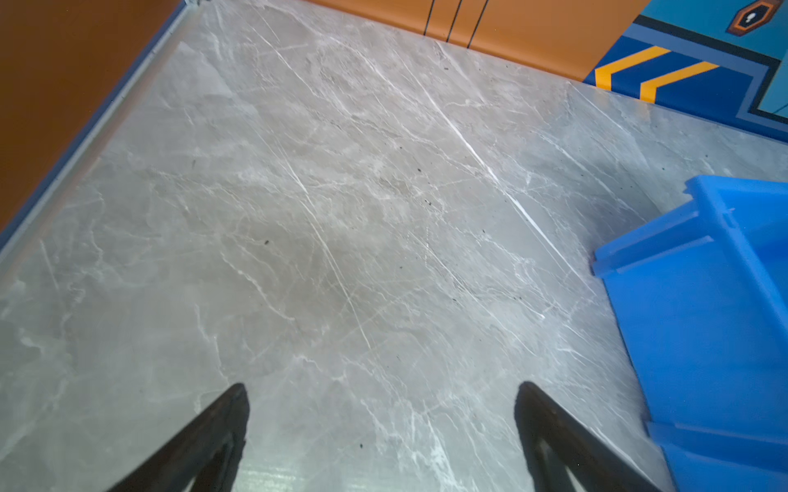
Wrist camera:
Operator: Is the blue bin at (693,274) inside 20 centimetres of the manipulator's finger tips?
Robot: no
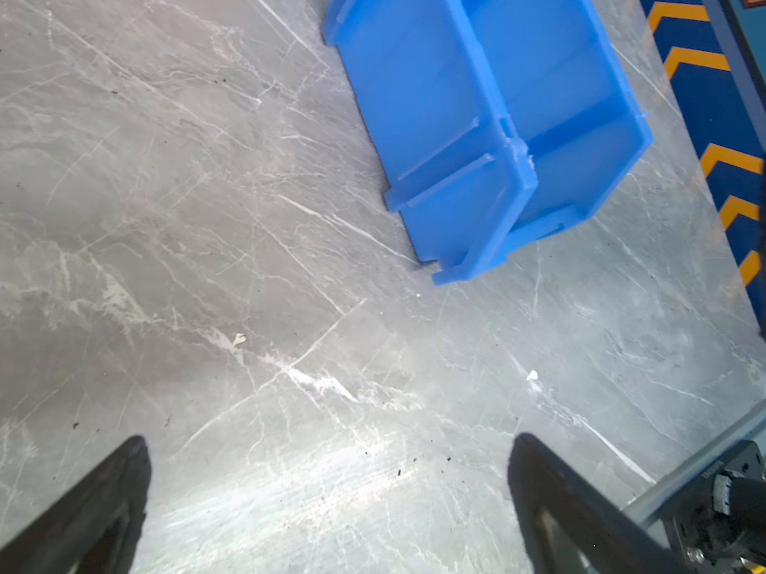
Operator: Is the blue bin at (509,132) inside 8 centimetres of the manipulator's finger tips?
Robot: no
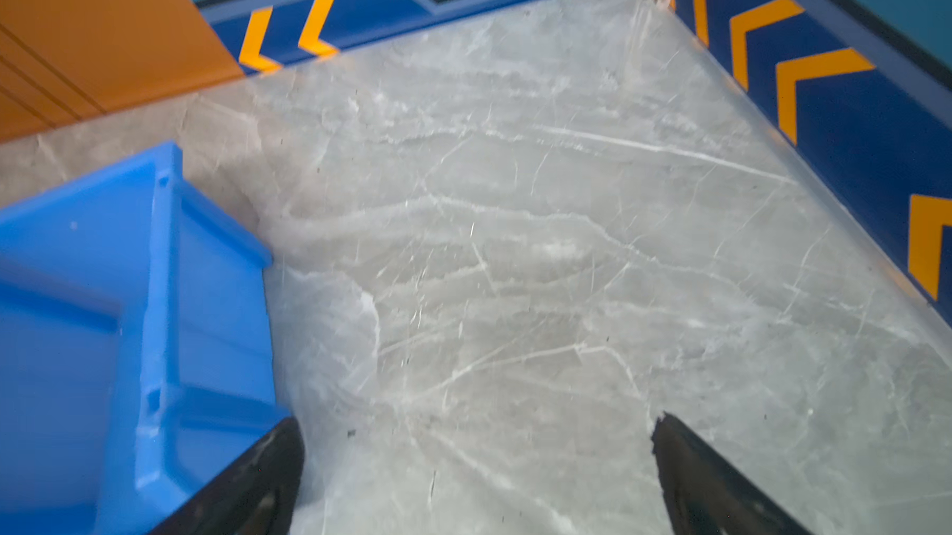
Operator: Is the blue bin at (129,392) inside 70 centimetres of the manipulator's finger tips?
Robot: yes
